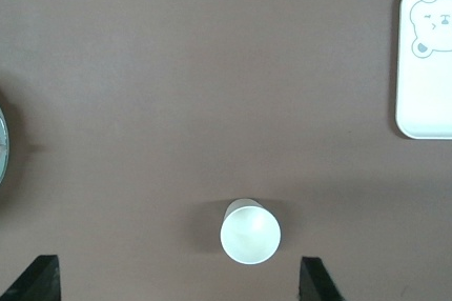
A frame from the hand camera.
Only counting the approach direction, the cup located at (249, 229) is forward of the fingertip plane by 0.348 m.
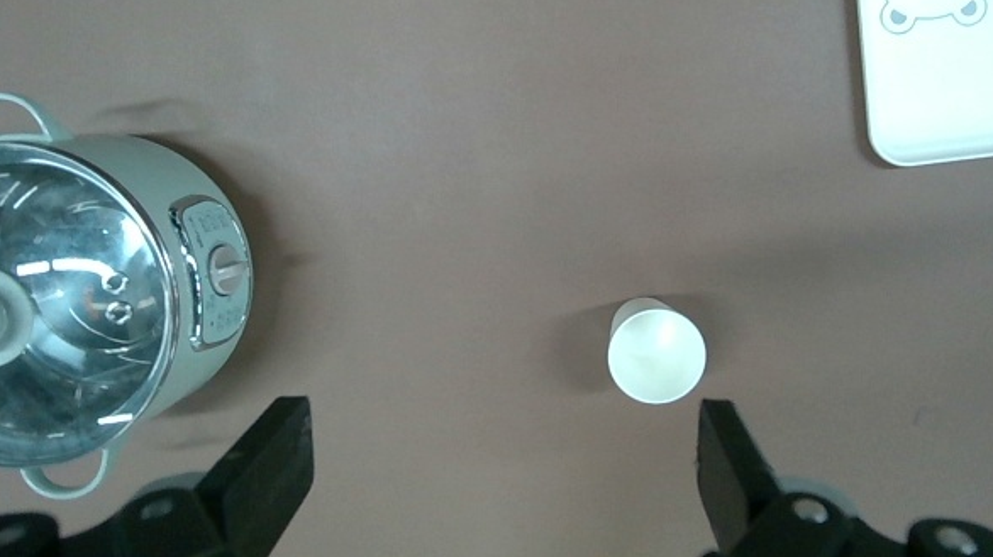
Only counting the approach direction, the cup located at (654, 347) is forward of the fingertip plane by 0.344 m.
